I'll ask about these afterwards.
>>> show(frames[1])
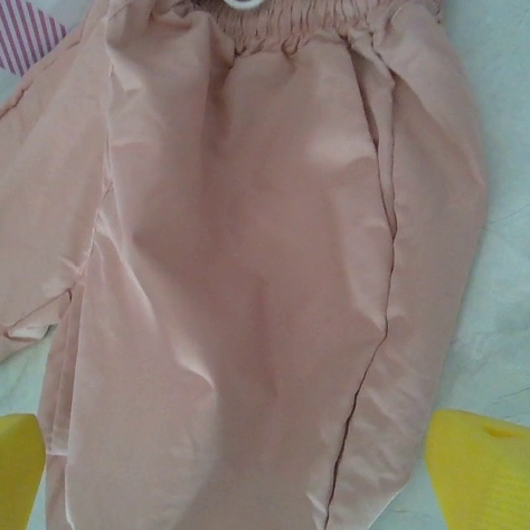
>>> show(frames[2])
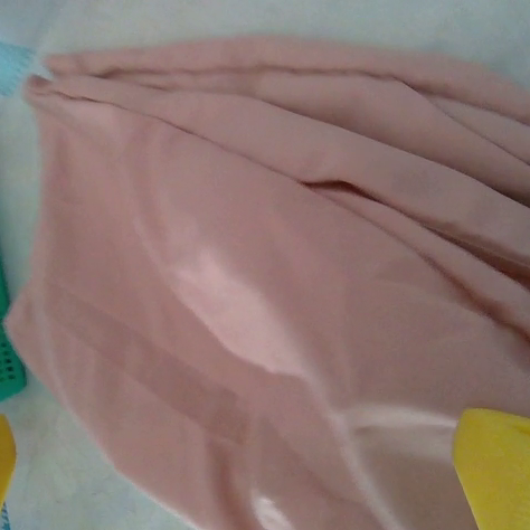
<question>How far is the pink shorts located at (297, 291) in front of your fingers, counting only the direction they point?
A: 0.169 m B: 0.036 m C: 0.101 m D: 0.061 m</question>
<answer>C</answer>
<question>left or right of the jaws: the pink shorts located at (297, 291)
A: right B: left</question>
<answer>A</answer>
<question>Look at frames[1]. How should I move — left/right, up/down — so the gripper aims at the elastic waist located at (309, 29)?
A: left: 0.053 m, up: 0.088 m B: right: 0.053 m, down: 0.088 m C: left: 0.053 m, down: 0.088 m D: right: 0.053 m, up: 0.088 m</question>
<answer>D</answer>
